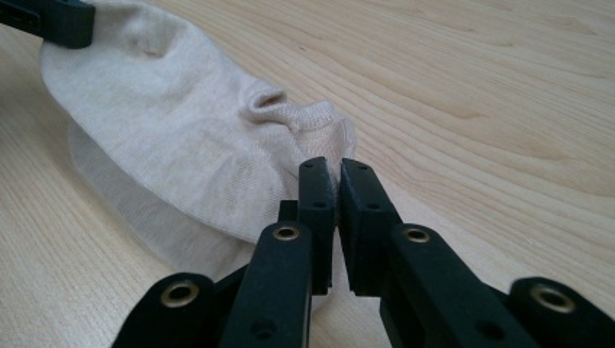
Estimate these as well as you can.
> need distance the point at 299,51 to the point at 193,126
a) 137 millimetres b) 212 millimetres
a
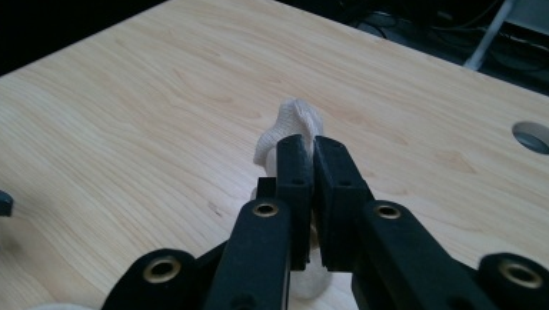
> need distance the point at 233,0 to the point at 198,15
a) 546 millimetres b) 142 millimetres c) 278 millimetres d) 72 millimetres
d
